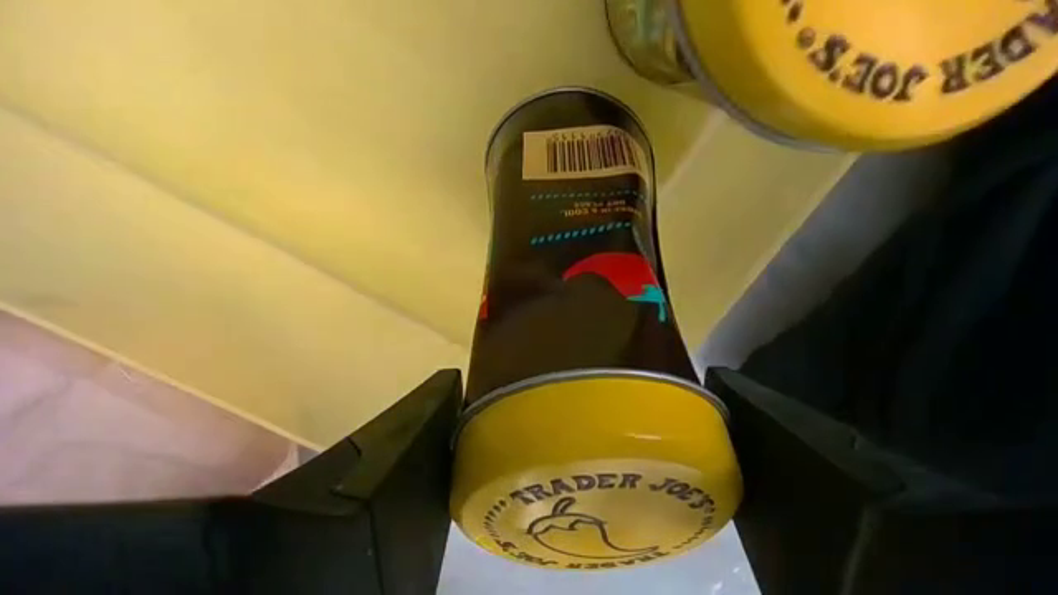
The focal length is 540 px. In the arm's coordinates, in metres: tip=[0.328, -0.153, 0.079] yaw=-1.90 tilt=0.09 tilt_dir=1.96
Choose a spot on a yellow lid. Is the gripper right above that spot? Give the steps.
Yellow lid: pixel (595, 450)
Spot straight below the gripper: (590, 392)
Error right in the picture ~ 0.000 m
Error up in the picture ~ 0.014 m, ignoring height (the point only appears below the landing spot because of the viewpoint)
Picture right, in the arm's axes = (cos(yaw), sin(yaw)) = (cos(-1.90), sin(-1.90)) = (-0.323, -0.946)
Picture up, in the arm's axes = (-sin(yaw), cos(yaw)) = (0.946, -0.323)
Move = error right * picture right + error up * picture up = 0.000 * (-0.323, -0.946) + 0.014 * (0.946, -0.323) = (0.013, -0.005) m
New position = tip + move = (0.328, -0.153) + (0.013, -0.005) = (0.341, -0.158) m
Distance to move = sqrt(0.013**2 + (-0.005)**2) = 0.014 m
Lined up (within 0.02 m)? 0.014 < 0.02, so yes
